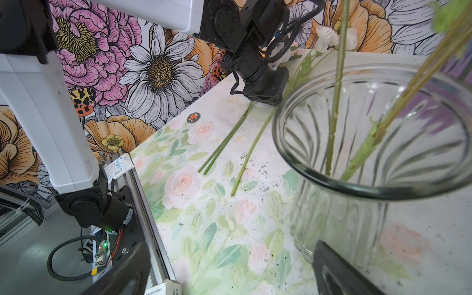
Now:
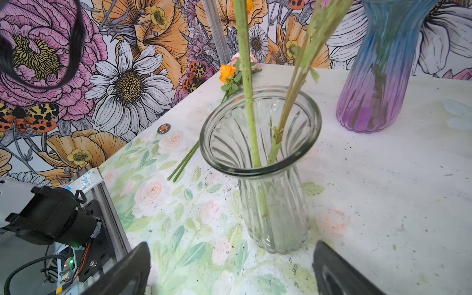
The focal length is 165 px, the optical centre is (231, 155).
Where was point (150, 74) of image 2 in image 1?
[181, 60]
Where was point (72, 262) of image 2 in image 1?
[106, 245]
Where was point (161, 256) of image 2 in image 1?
[192, 253]
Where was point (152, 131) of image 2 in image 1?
[181, 120]
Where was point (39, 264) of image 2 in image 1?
[77, 243]
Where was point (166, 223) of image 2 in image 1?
[196, 218]
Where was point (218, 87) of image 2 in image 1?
hidden
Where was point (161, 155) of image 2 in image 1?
[191, 146]
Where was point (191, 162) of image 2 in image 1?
[223, 155]
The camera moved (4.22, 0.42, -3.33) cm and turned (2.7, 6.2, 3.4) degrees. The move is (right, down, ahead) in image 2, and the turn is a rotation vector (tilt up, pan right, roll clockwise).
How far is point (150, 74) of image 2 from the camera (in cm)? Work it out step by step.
Match in image 1: (181, 60)
Lens distortion: small, but non-square pixels can throw off triangulation
Depth by eye ≈ 64.3 cm
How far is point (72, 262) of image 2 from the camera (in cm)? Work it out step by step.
Match in image 1: (106, 245)
Lens distortion: small, but non-square pixels can throw off triangulation
Depth by eye ≈ 36.5 cm
